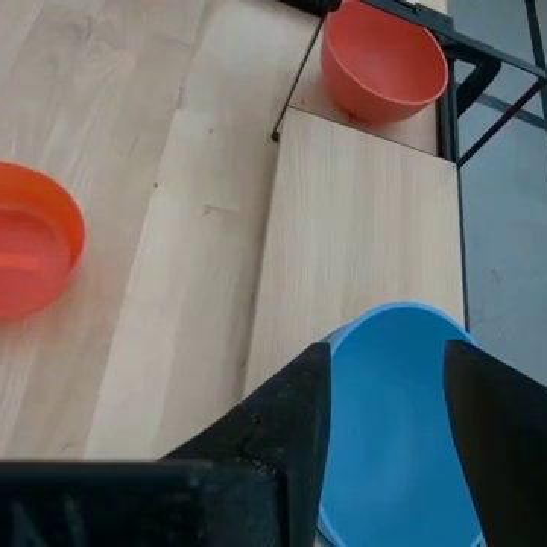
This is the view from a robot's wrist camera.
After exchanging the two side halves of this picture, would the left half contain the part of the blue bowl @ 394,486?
yes
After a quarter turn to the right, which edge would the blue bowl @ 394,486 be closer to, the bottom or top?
bottom
